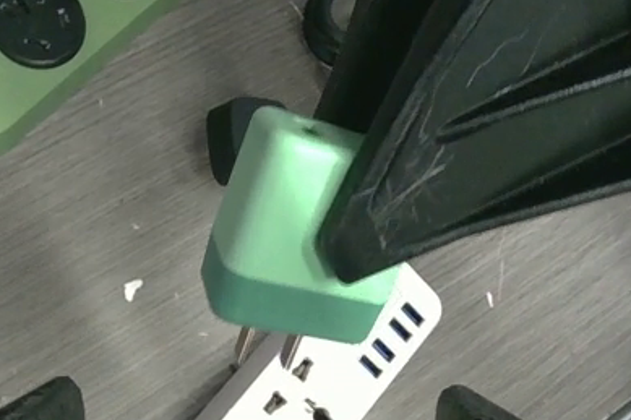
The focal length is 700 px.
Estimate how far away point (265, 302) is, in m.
0.156
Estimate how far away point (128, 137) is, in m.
0.306
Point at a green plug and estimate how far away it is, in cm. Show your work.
Location: (276, 292)
Opposite edges: (279, 331), (344, 130)
Apparent size = sqrt((344 - 279)^2 + (331 - 130)^2) = 211 px
Physical size: about 4.6 cm
Depth = focal length * physical size / apparent size = 700 * 4.6 / 211 = 15.3 cm
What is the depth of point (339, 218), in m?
0.144
